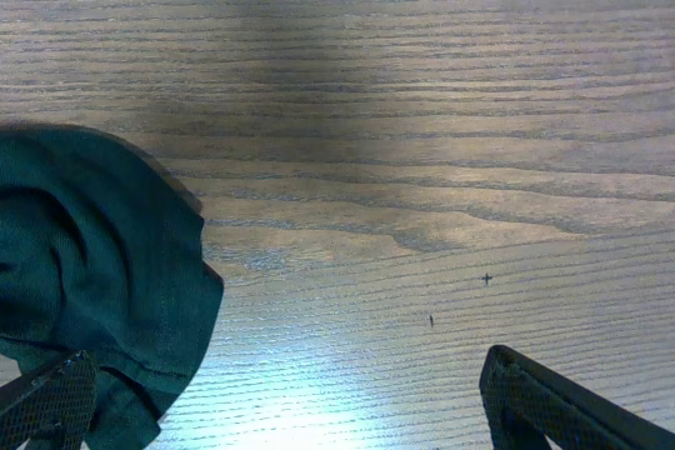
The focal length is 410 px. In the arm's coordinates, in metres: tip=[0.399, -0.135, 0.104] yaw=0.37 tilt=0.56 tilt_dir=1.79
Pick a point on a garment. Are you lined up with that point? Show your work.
Garment: pixel (39, 235)
Where the gripper would land: (255, 313)
Gap right in the picture ≈ -0.095 m
Gap up in the picture ≈ 0.036 m
Picture right, in the arm's axes = (cos(yaw), sin(yaw)) = (cos(0.37), sin(0.37)) = (0.932, 0.362)
Picture up, in the arm's axes = (-sin(yaw), cos(yaw)) = (-0.362, 0.932)
Move = gap right * picture right + gap up * picture up = -0.095 * (0.932, 0.362) + 0.036 * (-0.362, 0.932) = (-0.102, -0.001) m
Goal = tip + move = (0.399, -0.135) + (-0.102, -0.001) = (0.297, -0.136) m
Distance to move = sqrt((-0.102)^2 + (-0.001)^2) = 0.102 m
Lined up (within 0.02 m)? 0.102 >= 0.02, so no
